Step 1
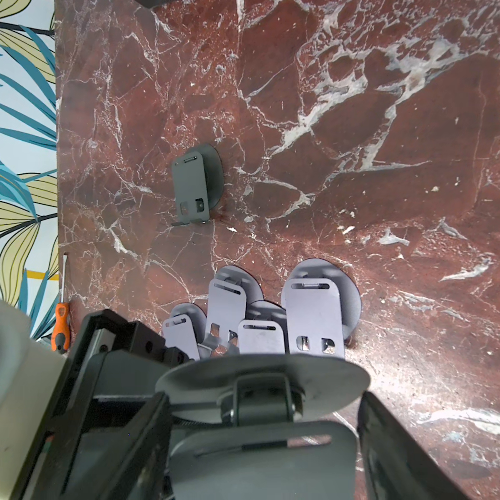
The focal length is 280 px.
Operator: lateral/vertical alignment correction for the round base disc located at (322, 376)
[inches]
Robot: right: 0.8 and up: 0.3
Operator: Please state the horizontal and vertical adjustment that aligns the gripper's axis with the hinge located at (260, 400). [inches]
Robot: left: 0.0 and up: 0.3
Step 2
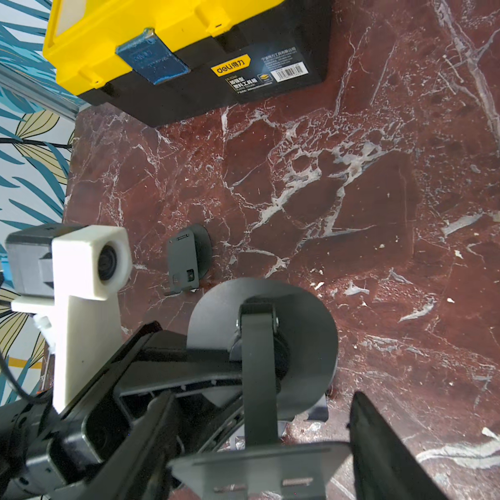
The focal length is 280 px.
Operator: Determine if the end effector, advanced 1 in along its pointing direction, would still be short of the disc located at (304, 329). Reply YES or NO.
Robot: YES
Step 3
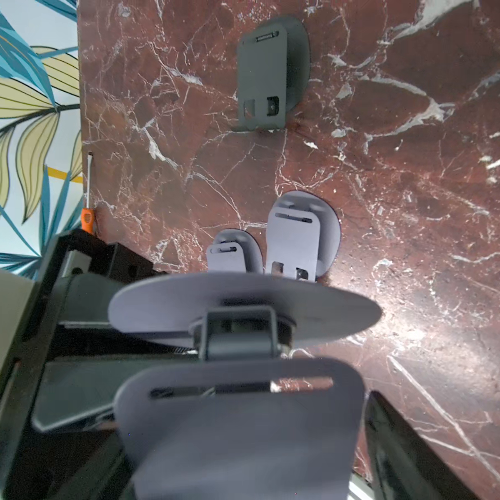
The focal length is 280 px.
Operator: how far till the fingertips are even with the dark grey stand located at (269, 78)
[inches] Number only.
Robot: 9.4
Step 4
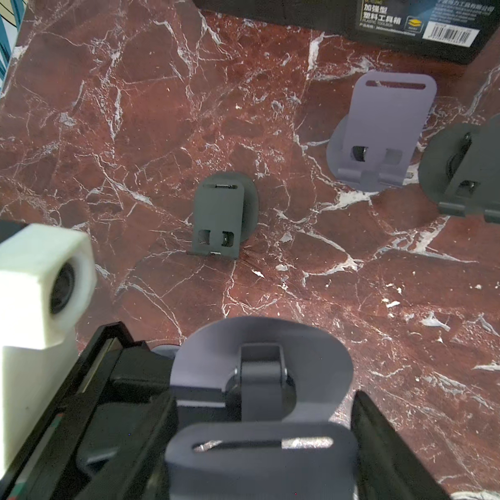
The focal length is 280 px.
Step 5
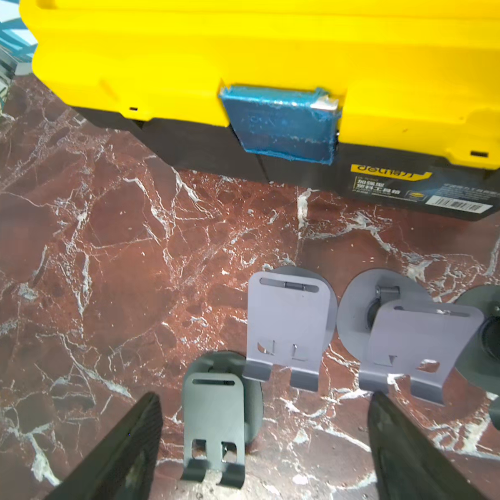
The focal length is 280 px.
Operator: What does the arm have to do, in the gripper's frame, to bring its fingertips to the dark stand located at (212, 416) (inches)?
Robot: left: 1.8, down: 6.1 and forward: 4.0
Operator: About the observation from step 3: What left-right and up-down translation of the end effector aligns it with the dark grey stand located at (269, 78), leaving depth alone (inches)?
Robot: right: 0.2 and up: 4.0
